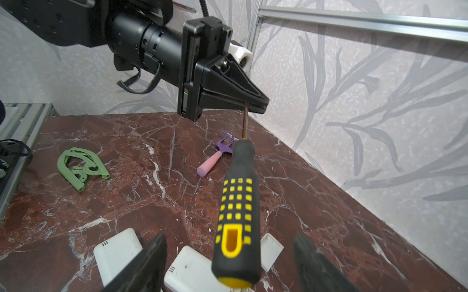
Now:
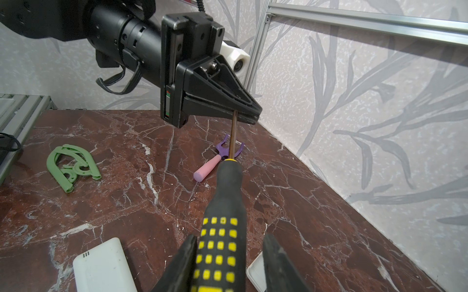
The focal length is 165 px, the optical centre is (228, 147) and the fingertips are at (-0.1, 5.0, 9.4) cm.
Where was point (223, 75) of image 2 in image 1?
[233, 71]
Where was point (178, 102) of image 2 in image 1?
[195, 97]
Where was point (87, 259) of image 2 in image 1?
[107, 247]
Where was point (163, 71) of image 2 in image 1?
[182, 71]
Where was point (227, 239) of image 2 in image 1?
[244, 192]
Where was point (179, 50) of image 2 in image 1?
[196, 51]
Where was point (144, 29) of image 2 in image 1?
[162, 34]
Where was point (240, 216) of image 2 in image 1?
[253, 177]
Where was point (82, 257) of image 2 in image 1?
[101, 245]
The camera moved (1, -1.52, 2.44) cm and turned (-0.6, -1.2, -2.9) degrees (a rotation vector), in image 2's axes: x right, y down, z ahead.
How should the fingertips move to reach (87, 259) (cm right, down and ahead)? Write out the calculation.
Match in image 1: (107, 247)
Lens distortion: small
With the camera's turn undone = (107, 247) rotated by (0.6, 1.2, 2.9) degrees = (108, 237)
Shift in y = 237 - 259 = -22 px
Pixels from centre = 237 - 147 = 90 px
Depth = (focal length * move down - pixels from centre * move ahead) / shift = (165 * (-1.52) - 90 * 2.44) / (-22) = (-250.8 - 219.6) / (-22) = -470.4 / (-22) = 21.4 cm
Right of the camera: about -18.2 cm
Down from the camera: about 13.6 cm
From the fingertips = (right, down, depth) - fingertips = (-18.2, 13.6, 21.4) - (-0.1, 5.0, 9.4) = (-18.1, 8.6, 12.0) cm
Between the fingers? no
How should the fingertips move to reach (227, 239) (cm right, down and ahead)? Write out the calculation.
Match in image 1: (244, 192)
Lens distortion: small
With the camera's turn undone = (244, 192) rotated by (0.6, 1.2, 2.9) degrees = (245, 191)
Shift in y = 191 - 239 = -48 px
Pixels from centre = 191 - 147 = 44 px
Depth = (focal length * move down - pixels from centre * move ahead) / shift = (165 * (-1.52) - 44 * 2.44) / (-48) = (-250.8 - 107.36) / (-48) = -358.16 / (-48) = 7.5 cm
Right of the camera: about 0.0 cm
Down from the camera: about 3.9 cm
From the fingertips = (right, down, depth) - fingertips = (0.0, 3.9, 7.5) - (-0.1, 5.0, 9.4) = (0.1, -1.1, -1.9) cm
Between the fingers? no
